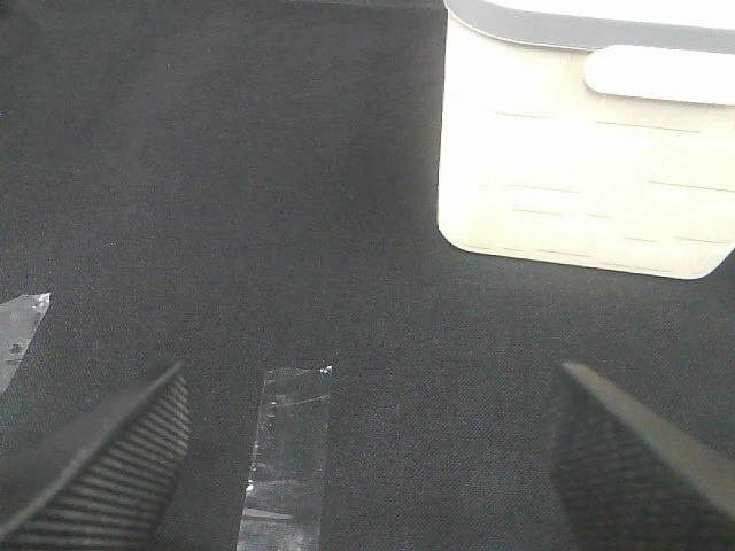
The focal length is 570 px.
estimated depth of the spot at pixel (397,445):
13.7 in
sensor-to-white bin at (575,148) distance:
13.4 in
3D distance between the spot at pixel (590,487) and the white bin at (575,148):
10.8 in
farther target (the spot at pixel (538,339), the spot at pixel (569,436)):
the spot at pixel (538,339)
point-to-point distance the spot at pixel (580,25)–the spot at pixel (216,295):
11.4 in
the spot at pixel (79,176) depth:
19.4 in
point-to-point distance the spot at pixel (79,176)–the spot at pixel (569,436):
19.2 in
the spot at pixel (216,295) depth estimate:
16.4 in
